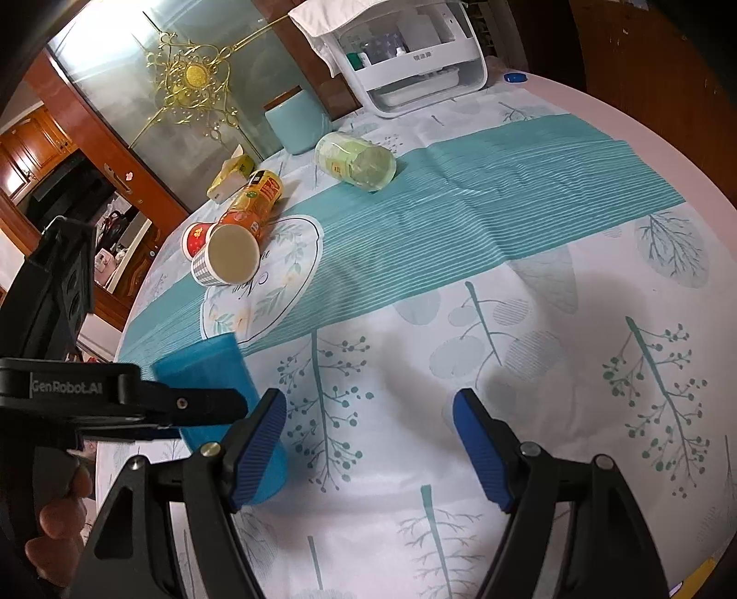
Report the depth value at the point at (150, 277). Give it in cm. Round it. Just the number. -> 59
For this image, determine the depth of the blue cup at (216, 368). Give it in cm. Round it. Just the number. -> 14
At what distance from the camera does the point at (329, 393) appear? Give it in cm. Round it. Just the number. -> 20
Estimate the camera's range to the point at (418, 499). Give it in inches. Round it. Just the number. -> 5
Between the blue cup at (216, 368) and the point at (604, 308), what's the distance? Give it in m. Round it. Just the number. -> 0.24
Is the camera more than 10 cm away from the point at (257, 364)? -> Yes
